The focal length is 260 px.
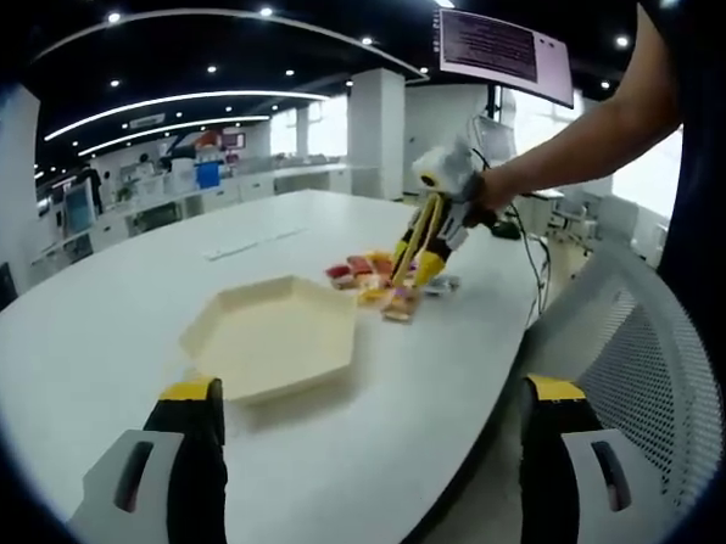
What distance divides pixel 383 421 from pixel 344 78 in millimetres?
5629

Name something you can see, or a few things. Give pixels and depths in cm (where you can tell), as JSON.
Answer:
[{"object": "white table", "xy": [107, 302]}, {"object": "cream hexagonal tray", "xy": [273, 335], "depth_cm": 29.4}, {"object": "grey mesh chair", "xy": [655, 364]}]

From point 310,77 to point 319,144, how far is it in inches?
63.21

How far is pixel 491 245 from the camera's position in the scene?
0.592 meters

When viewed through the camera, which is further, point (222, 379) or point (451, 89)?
point (451, 89)

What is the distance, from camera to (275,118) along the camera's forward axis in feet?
17.405

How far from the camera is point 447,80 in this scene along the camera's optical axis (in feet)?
12.427

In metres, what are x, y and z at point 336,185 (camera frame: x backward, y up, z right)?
(-3.171, 1.107, -0.341)

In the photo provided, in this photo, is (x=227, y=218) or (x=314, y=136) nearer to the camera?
(x=227, y=218)

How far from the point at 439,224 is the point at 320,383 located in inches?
9.73

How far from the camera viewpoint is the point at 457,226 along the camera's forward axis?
0.313 m

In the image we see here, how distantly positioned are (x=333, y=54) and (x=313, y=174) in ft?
7.943

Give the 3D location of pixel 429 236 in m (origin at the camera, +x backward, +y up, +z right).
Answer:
(-0.334, 0.047, 0.088)

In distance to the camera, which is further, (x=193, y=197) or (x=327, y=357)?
(x=193, y=197)

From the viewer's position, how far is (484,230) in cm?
70.1

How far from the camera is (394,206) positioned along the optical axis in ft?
3.153

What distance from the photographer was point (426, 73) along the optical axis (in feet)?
12.075

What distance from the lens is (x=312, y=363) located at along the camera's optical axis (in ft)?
0.838
